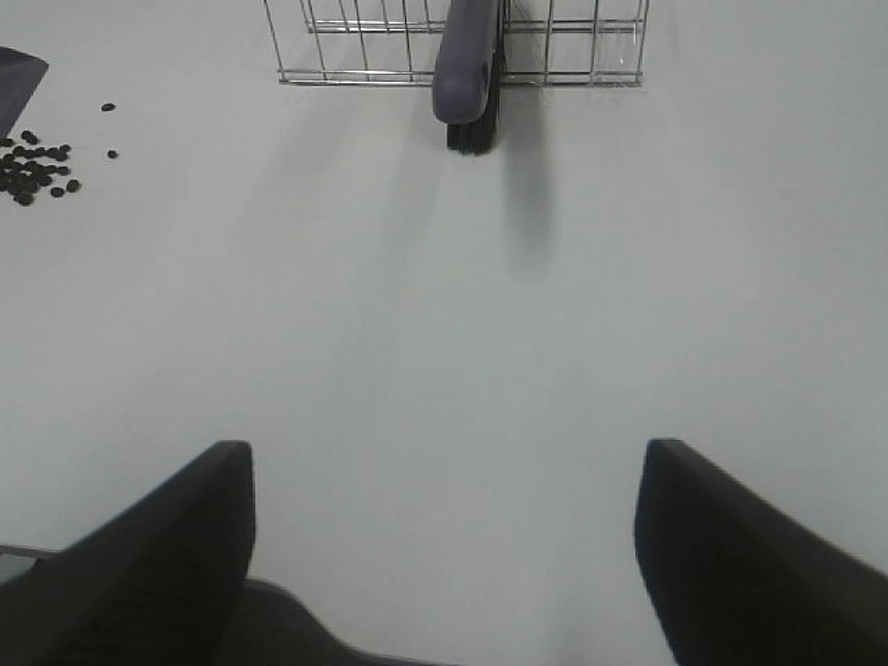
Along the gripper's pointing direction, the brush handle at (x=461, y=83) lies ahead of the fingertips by 10.2 inches.
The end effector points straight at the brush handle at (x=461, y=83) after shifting 0.5 inches right and 2.1 inches up.
